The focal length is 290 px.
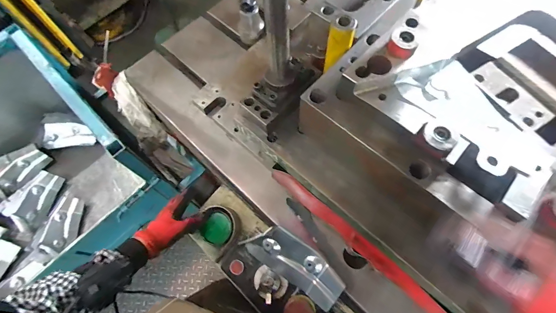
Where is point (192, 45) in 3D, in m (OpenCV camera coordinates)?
(-0.255, -0.331, 0.876)

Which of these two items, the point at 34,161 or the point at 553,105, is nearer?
the point at 553,105

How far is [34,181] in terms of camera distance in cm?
106.3

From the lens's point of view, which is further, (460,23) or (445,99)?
(460,23)

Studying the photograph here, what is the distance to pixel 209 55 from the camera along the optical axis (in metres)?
0.93

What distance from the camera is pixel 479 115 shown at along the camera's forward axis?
413mm

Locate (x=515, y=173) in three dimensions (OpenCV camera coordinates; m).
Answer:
(0.305, 0.021, 0.376)

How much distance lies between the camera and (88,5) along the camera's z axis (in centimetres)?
209.8

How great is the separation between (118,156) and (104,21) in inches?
83.13

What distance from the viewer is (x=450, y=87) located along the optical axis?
0.42 metres

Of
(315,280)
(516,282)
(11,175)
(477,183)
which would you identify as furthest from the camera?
(11,175)

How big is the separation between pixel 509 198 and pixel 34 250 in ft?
4.22

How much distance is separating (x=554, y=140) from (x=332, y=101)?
44.9 cm

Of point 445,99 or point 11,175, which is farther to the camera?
point 11,175

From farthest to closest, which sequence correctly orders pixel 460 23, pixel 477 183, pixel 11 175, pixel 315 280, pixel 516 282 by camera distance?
pixel 11 175 > pixel 460 23 > pixel 315 280 > pixel 477 183 > pixel 516 282

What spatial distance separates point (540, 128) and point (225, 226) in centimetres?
66.5

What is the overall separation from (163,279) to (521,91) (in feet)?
4.51

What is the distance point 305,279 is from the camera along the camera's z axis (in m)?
0.57

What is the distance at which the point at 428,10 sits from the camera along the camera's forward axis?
0.66 meters

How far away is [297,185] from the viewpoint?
55.6 cm

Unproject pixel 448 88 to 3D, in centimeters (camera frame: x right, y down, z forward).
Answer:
(24.3, -9.7, 41.8)

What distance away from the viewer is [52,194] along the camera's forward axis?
3.581 feet

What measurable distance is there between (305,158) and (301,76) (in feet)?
0.48
